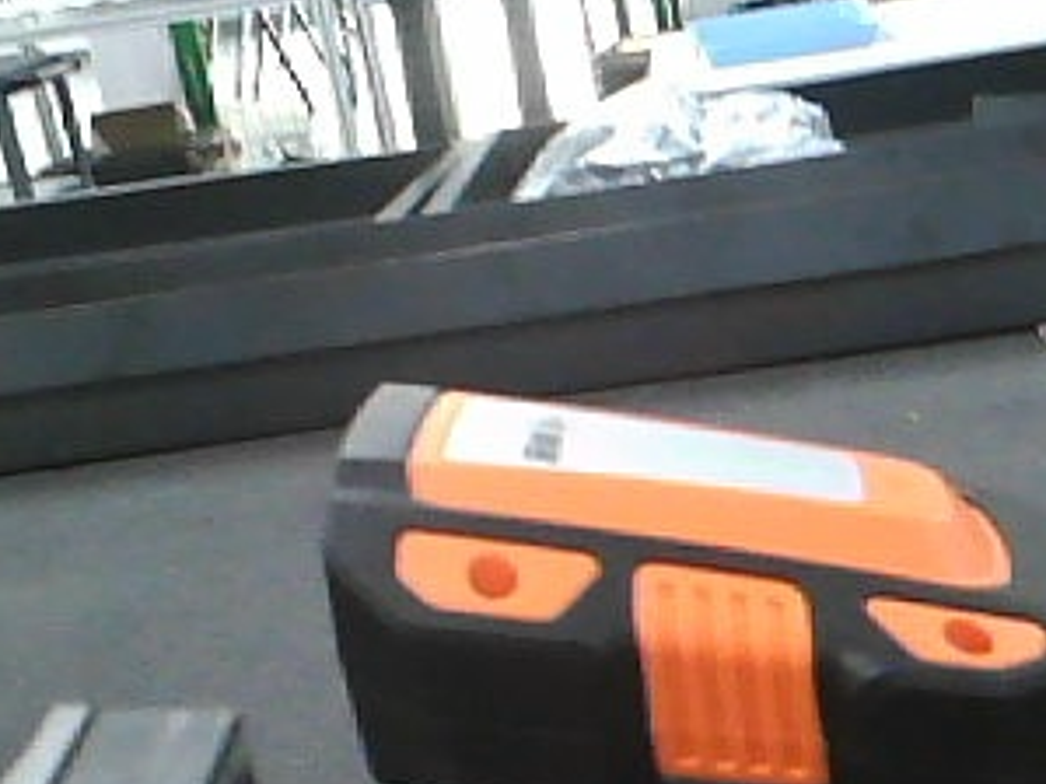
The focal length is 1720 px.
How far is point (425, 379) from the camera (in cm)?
83.2
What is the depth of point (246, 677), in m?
0.594
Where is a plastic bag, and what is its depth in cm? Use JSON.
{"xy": [655, 131], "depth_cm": 157.7}
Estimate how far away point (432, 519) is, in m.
0.210
